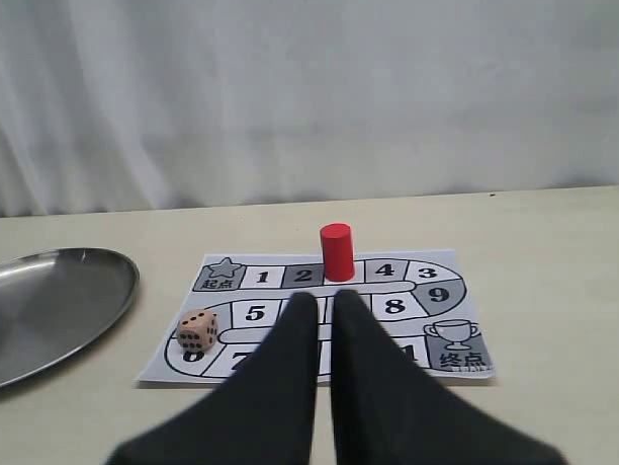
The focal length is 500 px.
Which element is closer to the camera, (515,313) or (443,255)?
(515,313)

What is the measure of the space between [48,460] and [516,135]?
63.4 cm

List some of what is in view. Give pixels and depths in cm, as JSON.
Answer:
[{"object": "die", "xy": [196, 330], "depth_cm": 45.2}, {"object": "printed paper game board", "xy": [447, 365], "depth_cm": 41.3}, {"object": "round steel plate", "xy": [46, 303], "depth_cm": 57.1}]

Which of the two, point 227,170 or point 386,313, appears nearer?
point 386,313

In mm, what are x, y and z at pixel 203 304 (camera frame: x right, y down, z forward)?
(-112, 76, 534)

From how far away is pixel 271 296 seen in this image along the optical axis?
53.3 cm

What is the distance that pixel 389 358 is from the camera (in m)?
0.085

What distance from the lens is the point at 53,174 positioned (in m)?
0.788

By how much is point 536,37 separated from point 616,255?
28.1 centimetres

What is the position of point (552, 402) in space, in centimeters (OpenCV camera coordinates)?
(17.7, 12.3, 37.2)

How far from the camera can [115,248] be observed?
67.9 cm

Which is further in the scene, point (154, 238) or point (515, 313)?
point (154, 238)

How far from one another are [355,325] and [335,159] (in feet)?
2.085

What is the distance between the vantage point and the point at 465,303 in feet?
1.591

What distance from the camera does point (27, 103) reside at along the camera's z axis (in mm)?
734

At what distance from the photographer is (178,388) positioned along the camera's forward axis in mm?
428

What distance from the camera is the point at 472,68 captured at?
641 mm

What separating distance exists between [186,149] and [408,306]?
0.425 meters
